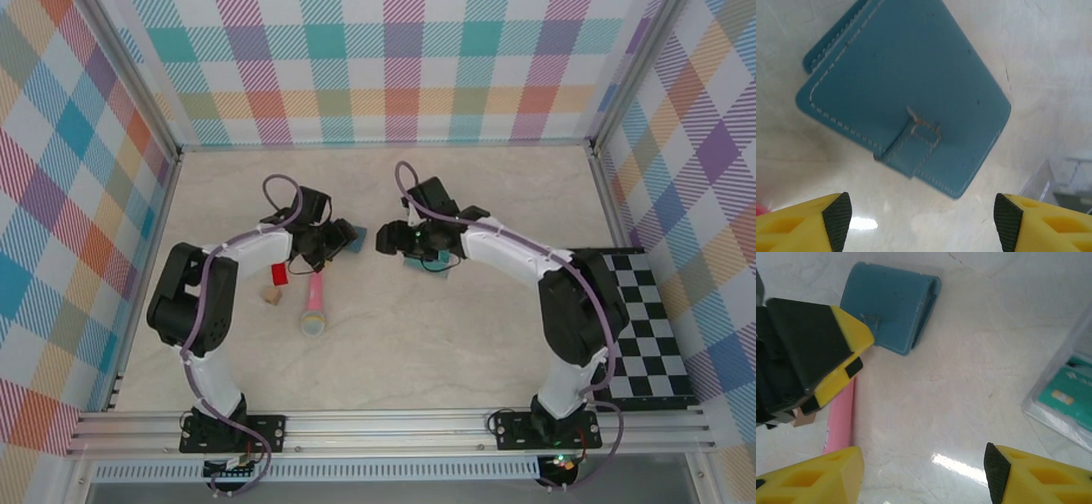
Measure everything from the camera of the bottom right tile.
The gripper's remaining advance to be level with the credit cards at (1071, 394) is 0.032 meters.
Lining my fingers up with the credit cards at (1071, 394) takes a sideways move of 0.083 meters to the right.
